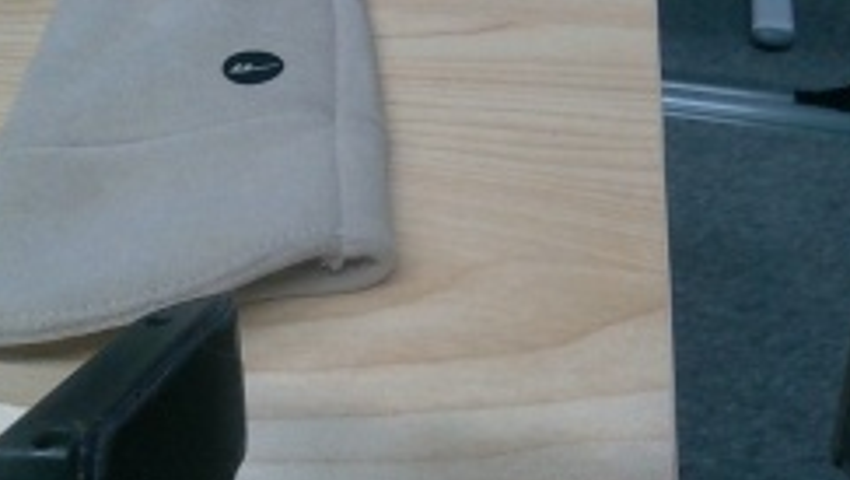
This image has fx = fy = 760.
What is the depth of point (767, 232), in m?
1.048
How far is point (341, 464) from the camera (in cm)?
13.3
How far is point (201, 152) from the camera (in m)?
0.166
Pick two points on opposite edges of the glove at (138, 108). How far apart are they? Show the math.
True size ≈ 8.8 cm
Endpoints: (7, 118), (376, 91)
Size in the image = √((376 − 7)² + (118 − 91)²) = 370 px
